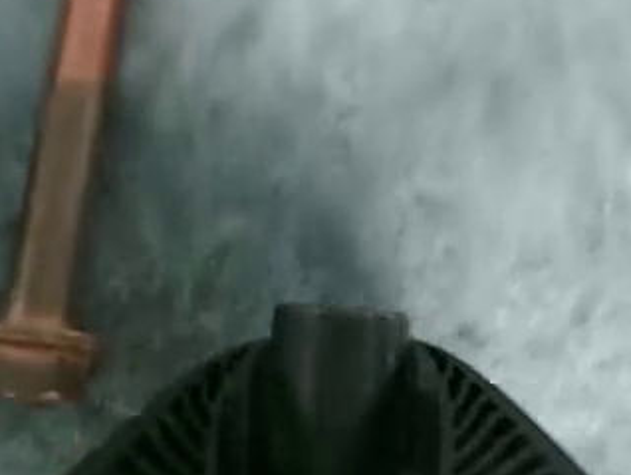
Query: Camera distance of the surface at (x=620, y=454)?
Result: About 145 mm
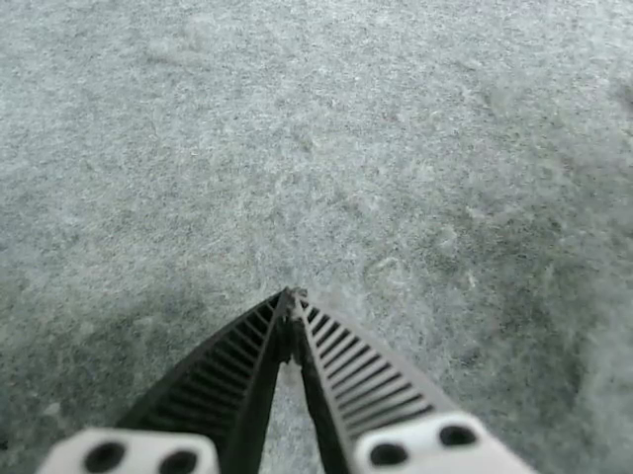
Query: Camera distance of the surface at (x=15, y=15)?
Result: About 288 mm
